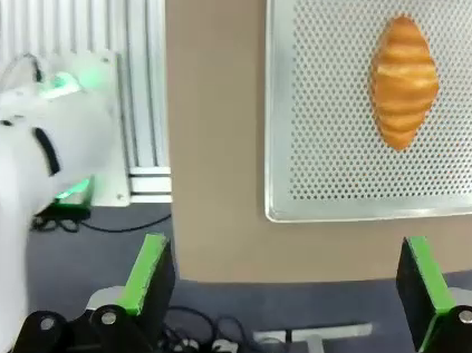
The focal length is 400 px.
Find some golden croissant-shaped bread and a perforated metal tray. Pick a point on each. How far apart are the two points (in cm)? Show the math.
Golden croissant-shaped bread: at (404, 78), depth ≈ 40.2 cm
Perforated metal tray: at (333, 2), depth ≈ 42.5 cm
Offset across the image ≈ 11.1 cm
Depth offset = 42.5 − 40.2 = 2.3 cm
Straight-line distance = √(offset across the image² + depth offset²) = √(11.1² + 2.3²) = 11.3 cm
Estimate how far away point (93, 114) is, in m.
0.523
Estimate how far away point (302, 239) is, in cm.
48.6
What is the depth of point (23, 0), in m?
0.524
